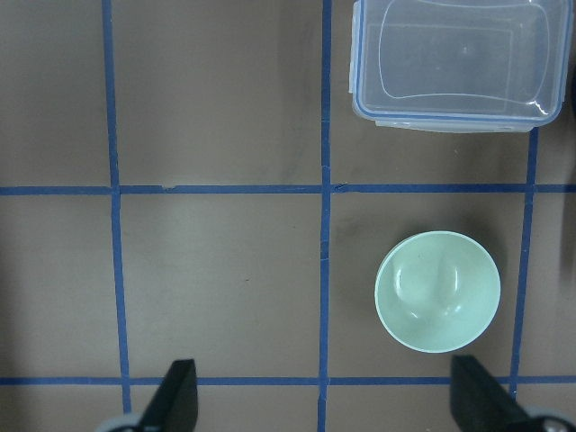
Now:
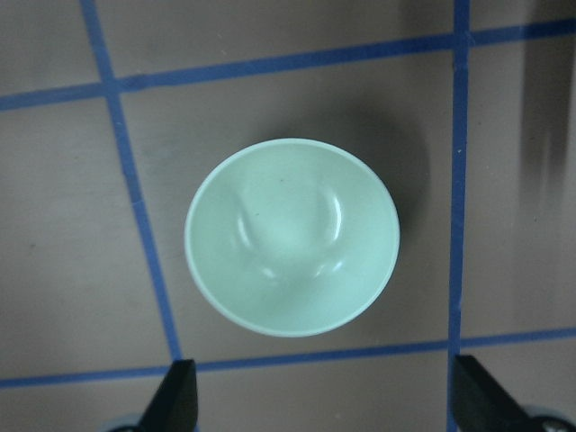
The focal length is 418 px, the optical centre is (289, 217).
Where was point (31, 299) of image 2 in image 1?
[232, 317]
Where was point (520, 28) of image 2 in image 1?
[562, 186]
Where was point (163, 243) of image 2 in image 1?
[333, 288]
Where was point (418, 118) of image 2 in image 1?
[502, 228]
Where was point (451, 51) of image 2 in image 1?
[524, 194]
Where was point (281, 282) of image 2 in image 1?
[411, 321]
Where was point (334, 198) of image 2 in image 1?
[455, 269]
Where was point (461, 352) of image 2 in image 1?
[517, 386]
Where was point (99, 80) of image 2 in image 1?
[321, 184]
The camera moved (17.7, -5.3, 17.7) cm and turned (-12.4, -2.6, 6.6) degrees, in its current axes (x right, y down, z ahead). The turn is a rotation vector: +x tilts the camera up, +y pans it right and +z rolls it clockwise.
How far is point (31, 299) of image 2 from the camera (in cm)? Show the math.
Same point in image 1: (232, 317)
Lens distortion: small
With the camera's turn undone = (232, 317) rotated by (12.4, 2.6, -6.6) degrees = (259, 229)
Parallax in x = 259 - 31 = 228 px
Pixels from centre = 259 - 289 = -30 px
Depth = (focal length · move right - pixels from centre · move ahead) / parallax = (418 · 17.7 - (-30) · 17.7) / 228 = (7398.6 - (-531)) / 228 = 7929.6 / 228 = 34.8 cm
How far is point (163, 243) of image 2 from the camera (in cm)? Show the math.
Same point in image 1: (333, 288)
Lens distortion: small
With the camera's turn undone = (333, 288) rotated by (12.4, 2.6, -6.6) degrees = (354, 191)
Parallax in x = 354 - 163 = 191 px
Pixels from centre = 354 - 289 = 65 px
Depth = (focal length · move right - pixels from centre · move ahead) / parallax = (418 · 17.7 - 65 · 17.7) / 191 = (7398.6 - 1150.5) / 191 = 6248.1 / 191 = 32.7 cm
